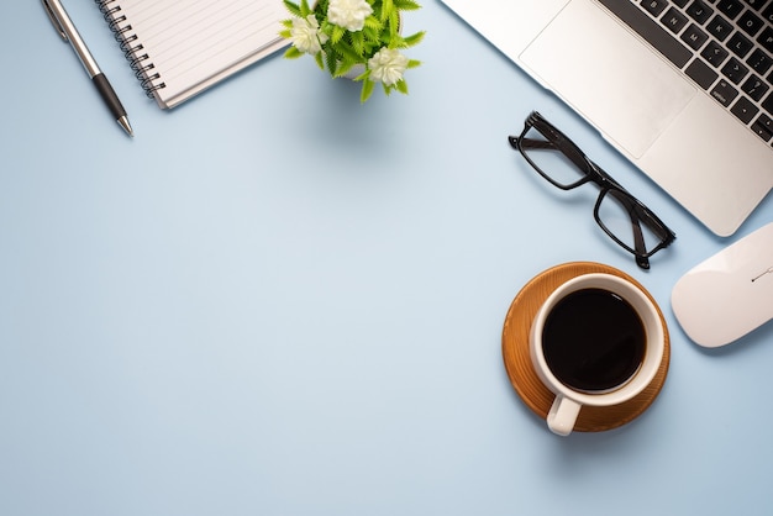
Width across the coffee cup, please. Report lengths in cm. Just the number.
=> 8.9
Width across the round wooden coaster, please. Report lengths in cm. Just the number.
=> 11.7
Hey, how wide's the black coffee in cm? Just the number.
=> 6.9
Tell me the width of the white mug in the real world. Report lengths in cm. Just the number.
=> 8.5
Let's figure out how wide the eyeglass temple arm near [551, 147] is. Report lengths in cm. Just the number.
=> 1.1
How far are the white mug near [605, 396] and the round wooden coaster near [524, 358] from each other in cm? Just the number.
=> 7.2
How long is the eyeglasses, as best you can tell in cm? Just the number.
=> 13.3
